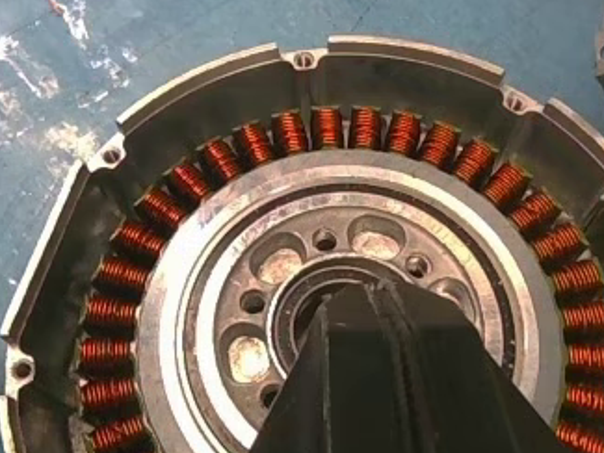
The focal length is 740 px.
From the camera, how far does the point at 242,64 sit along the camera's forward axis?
118 mm

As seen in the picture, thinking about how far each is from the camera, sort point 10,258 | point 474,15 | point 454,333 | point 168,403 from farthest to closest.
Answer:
1. point 474,15
2. point 10,258
3. point 168,403
4. point 454,333

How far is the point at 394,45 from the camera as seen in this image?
0.386 feet

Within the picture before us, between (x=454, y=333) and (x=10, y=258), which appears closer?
(x=454, y=333)

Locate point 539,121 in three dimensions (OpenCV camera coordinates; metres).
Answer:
(0.037, -0.017, 0.116)

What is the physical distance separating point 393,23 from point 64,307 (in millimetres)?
98

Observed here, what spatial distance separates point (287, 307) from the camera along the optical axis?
10.7cm

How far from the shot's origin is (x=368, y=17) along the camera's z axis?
0.541 feet

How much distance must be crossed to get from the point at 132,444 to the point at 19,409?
1.6 centimetres

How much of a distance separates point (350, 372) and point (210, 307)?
0.119 ft

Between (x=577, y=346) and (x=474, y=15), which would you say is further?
(x=474, y=15)

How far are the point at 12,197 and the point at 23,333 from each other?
55 millimetres

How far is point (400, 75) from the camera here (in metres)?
0.120

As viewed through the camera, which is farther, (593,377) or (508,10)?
(508,10)

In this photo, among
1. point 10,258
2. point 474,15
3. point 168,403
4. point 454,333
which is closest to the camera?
point 454,333

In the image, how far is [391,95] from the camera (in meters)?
0.123

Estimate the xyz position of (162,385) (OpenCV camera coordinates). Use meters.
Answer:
(-0.019, 0.022, 0.103)

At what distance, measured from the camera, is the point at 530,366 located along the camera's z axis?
0.103 meters

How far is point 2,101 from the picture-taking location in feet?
0.518

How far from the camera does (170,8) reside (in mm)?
167

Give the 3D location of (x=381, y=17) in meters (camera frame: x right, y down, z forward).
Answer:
(0.018, -0.047, 0.165)

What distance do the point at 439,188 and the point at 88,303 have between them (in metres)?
0.056
